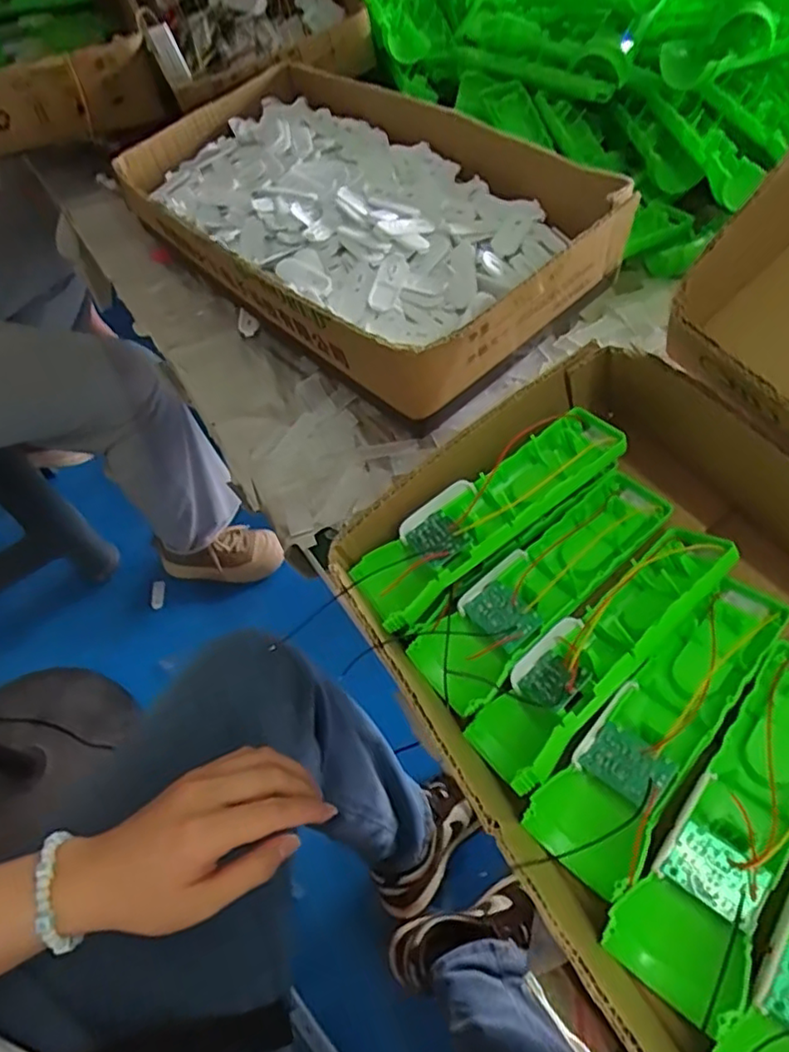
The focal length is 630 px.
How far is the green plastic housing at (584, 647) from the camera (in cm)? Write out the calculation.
Endpoints: (699, 534), (492, 770)
Real span: about 15.9 cm
Apparent span = sqrt((699 - 492)^2 + (770 - 534)^2) = 314 px
Depth = focal length * real span / apparent span = 630 * 15.9 / 314 = 31.9 cm
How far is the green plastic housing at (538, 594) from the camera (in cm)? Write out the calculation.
Endpoints: (433, 687), (648, 489)
Real span: about 16.2 cm
Apparent span = sqrt((648 - 433)^2 + (687 - 489)^2) = 292 px
Depth = focal length * real span / apparent span = 630 * 16.2 / 292 = 35.0 cm
